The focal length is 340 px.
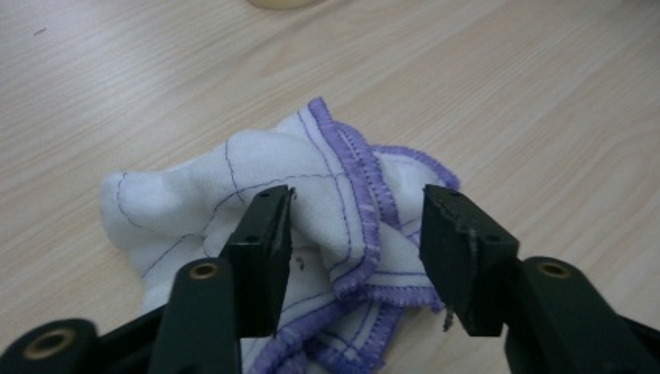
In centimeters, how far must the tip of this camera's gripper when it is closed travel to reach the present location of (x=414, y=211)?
3.0

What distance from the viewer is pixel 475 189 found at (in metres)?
0.158

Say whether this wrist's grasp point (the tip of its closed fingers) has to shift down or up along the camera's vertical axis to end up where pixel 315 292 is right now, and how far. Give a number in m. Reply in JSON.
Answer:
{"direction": "down", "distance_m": 0.031}

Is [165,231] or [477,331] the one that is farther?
[165,231]

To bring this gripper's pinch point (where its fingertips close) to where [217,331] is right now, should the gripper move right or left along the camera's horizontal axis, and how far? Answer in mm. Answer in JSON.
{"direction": "left", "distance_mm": 28}

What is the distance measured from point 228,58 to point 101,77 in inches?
3.14

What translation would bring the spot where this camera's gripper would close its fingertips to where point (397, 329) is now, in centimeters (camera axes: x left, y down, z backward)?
(-1.5, 4.7, -1.3)

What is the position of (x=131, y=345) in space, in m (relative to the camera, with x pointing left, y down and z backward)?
(0.036, 0.029, -0.061)

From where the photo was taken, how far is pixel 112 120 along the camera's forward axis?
0.190 m

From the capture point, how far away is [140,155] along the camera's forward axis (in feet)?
0.574

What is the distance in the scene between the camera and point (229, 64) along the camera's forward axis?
21.5cm

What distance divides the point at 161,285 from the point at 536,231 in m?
0.156

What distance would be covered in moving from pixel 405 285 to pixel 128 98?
0.617ft

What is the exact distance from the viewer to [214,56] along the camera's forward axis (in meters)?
0.220

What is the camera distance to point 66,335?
0.053m

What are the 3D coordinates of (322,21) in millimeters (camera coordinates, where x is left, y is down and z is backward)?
(4, -117, -237)

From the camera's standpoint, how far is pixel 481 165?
0.166m

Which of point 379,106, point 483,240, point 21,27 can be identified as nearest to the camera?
point 483,240

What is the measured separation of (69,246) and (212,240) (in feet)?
0.257

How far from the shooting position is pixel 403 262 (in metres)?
0.113

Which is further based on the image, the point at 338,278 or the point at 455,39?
the point at 455,39

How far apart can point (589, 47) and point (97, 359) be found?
28.3cm

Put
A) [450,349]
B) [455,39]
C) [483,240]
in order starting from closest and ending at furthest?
[483,240]
[450,349]
[455,39]

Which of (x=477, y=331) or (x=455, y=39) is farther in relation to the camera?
(x=455, y=39)

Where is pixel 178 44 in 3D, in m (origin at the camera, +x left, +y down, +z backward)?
(0.102, -0.096, -0.228)

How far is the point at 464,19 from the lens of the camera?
233 millimetres

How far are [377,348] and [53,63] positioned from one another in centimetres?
26.3
